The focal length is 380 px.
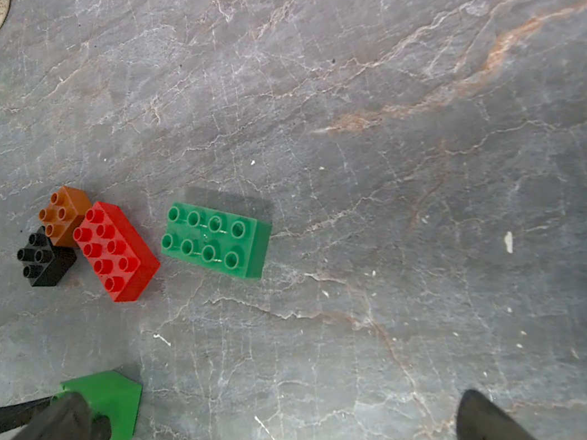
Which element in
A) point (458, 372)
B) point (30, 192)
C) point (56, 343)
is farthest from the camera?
point (30, 192)

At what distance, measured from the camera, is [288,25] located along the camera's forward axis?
0.241m

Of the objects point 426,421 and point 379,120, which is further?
point 379,120

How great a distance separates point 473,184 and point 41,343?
0.325 m

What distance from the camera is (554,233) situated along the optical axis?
17.2 centimetres

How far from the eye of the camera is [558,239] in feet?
0.562

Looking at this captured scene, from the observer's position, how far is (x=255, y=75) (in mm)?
246

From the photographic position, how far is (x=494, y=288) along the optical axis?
0.179 metres

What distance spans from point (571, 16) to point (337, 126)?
12.0cm

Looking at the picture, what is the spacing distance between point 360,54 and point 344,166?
0.064 metres

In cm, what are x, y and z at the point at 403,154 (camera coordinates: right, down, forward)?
(5.8, -3.3, 20.2)

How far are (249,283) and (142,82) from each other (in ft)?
0.584

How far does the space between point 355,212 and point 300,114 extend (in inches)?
2.65

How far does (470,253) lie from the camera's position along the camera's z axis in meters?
0.184

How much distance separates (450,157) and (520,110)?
1.44 inches

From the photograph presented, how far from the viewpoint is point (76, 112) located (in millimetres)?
315

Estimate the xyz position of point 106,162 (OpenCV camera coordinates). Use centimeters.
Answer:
(-15.1, -4.4, 29.2)

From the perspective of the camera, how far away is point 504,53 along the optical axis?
0.189 m

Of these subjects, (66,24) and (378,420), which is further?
(66,24)

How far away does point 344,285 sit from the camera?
0.674ft

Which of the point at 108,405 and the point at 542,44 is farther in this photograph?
the point at 108,405

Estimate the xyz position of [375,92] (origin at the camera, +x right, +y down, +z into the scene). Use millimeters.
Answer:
(46, -68, 212)

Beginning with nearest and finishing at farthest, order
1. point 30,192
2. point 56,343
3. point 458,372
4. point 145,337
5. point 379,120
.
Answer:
1. point 458,372
2. point 379,120
3. point 145,337
4. point 56,343
5. point 30,192
